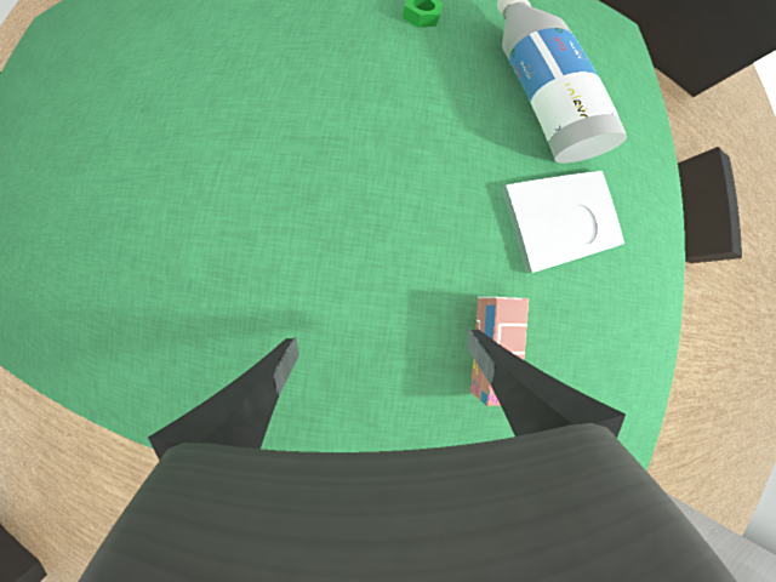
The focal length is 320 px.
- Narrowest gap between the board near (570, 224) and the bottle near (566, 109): 0.013 meters
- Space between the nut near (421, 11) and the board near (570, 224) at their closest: 0.171 meters
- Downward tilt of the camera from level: 85°
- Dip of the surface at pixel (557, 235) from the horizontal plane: 0°
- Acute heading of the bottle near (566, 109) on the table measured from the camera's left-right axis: 75°
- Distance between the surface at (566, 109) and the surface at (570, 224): 0.089 meters
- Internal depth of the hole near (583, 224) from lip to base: 0.003 meters
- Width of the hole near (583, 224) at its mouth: 0.033 meters
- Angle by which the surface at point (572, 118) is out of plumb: 36°
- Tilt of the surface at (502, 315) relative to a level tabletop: 2°
